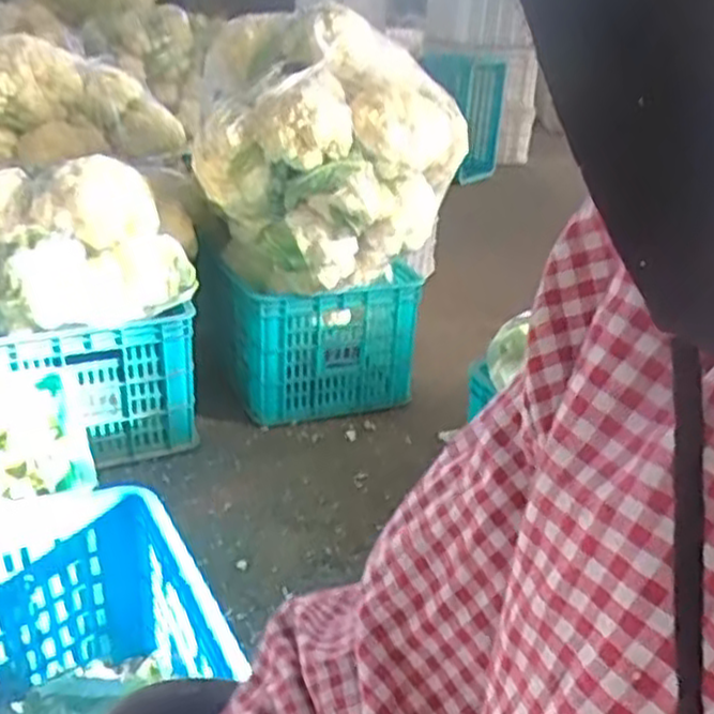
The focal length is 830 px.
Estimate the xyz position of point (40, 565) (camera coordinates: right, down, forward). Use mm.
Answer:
(-343, 226, 887)

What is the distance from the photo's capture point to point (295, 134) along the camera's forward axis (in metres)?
1.228

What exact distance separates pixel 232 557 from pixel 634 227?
3.670ft

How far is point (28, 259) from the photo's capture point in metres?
1.192

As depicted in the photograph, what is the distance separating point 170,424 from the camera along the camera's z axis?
142.5cm

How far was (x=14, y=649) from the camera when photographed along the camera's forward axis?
92.0cm

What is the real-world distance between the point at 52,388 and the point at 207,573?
34.2 centimetres

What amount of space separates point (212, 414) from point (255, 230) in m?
0.349

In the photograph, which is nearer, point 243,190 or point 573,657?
point 573,657

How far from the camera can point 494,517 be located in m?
0.252

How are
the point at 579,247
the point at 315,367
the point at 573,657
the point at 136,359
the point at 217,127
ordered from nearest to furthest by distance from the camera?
the point at 573,657, the point at 579,247, the point at 217,127, the point at 136,359, the point at 315,367

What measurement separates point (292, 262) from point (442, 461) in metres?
1.099

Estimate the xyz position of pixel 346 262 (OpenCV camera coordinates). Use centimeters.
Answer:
(-1.8, -15.7, 138.0)

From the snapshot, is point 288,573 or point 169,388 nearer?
point 288,573

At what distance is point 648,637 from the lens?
0.566 ft

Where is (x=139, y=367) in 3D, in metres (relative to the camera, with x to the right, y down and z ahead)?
(-0.355, 0.018, 1.345)

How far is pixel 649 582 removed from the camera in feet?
0.572

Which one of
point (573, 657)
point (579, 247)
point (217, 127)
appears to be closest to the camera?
point (573, 657)

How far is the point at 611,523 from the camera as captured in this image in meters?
0.182

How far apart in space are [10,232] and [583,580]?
1149mm

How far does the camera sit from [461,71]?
281.4cm

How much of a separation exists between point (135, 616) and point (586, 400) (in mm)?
878

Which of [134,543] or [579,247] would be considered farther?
[134,543]
